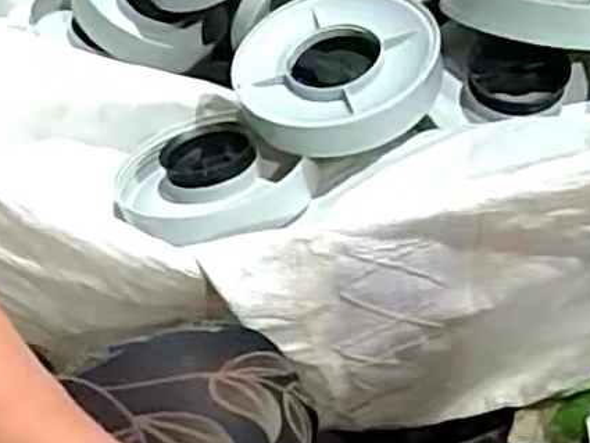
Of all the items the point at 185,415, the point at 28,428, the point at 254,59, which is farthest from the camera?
the point at 254,59

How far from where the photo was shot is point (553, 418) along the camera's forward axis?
0.614 metres

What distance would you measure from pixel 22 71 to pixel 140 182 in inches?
5.30

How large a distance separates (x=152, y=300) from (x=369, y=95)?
0.781 feet

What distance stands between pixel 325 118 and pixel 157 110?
0.541 feet

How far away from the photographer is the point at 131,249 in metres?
0.469

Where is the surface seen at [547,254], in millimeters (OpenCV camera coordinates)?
(134, 17, 481)

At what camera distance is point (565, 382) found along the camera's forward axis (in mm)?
619

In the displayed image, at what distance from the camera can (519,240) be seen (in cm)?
47.3

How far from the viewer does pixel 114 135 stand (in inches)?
27.84

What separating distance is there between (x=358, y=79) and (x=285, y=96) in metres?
0.058

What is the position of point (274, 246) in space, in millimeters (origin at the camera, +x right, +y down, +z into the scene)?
(-11, 13, 464)

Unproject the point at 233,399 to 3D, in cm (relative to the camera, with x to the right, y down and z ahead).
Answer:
(-2.7, 7.8, 38.8)

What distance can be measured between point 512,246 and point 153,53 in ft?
1.491

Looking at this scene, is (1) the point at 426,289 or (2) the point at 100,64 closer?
(1) the point at 426,289

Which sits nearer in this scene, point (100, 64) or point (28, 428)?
point (28, 428)

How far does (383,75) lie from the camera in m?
0.637

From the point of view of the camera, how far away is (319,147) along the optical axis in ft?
2.077

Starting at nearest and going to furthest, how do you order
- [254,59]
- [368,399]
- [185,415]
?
[185,415] < [368,399] < [254,59]

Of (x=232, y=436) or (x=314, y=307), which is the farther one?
(x=314, y=307)

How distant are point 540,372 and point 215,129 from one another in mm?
299

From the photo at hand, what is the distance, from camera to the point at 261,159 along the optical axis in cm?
67.6

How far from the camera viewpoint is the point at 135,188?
725mm
